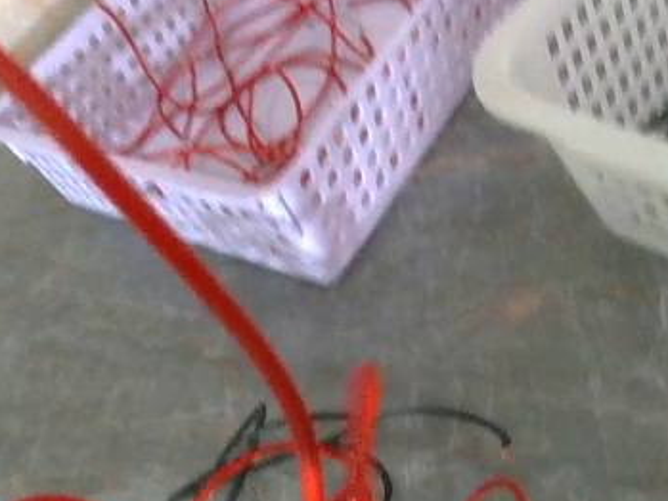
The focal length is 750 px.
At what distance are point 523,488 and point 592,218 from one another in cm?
13.9

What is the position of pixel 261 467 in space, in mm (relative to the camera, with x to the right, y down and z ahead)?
(-33, 99, 334)

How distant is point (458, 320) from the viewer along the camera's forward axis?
348 mm

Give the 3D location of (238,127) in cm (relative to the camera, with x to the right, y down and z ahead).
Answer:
(-6.4, -8.1, 50.4)

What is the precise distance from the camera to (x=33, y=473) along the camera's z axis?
380 millimetres

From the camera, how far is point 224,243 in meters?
0.413

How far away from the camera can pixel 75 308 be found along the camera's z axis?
45.2cm

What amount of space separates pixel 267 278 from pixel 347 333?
67 mm

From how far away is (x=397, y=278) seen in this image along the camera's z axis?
37.7 centimetres

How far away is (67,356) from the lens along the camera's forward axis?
428 millimetres

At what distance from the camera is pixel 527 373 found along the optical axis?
0.317 metres

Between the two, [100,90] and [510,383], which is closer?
[510,383]

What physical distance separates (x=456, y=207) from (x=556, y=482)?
0.159 metres

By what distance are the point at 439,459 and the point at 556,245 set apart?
0.119 m

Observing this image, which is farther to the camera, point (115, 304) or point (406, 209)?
point (115, 304)

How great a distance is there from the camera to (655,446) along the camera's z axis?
0.278m

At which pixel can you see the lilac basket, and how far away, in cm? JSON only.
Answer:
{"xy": [353, 171], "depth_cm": 37.0}

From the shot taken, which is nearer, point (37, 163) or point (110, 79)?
point (37, 163)
